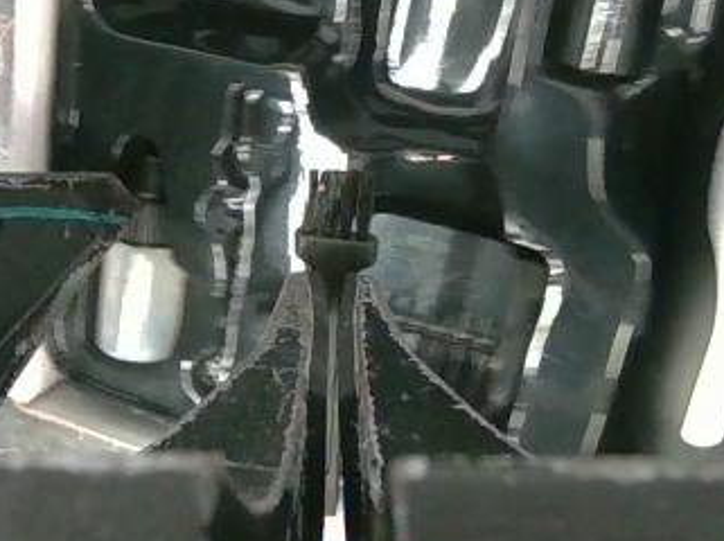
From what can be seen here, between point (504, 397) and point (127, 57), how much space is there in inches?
4.61

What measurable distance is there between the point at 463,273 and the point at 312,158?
4.2 centimetres

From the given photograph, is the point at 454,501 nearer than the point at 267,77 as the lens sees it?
Yes

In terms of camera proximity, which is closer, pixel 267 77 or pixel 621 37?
pixel 621 37

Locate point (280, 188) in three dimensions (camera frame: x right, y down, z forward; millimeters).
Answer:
(-19, -19, 201)

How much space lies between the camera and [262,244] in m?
0.208

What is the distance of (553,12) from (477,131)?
33 millimetres

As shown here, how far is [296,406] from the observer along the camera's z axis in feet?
0.301

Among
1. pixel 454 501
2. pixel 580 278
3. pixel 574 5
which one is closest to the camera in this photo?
pixel 454 501

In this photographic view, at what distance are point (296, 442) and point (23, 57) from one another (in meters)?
0.156

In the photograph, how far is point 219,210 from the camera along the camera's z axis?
0.208m

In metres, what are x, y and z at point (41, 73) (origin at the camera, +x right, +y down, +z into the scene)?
(-0.076, -0.047, 0.206)

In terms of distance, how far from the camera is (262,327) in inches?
8.51

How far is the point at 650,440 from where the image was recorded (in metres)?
0.197

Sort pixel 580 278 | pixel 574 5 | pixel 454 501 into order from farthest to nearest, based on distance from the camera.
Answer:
pixel 580 278
pixel 574 5
pixel 454 501

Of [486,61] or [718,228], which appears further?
[486,61]

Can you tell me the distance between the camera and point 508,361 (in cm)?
20.2

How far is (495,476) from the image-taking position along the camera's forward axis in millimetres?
35

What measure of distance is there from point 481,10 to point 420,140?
0.035 meters

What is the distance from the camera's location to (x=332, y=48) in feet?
0.679

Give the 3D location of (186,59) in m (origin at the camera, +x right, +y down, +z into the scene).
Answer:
(-0.040, -0.048, 0.198)

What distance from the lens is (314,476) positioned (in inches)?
2.90

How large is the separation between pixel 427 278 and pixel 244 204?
0.046 meters
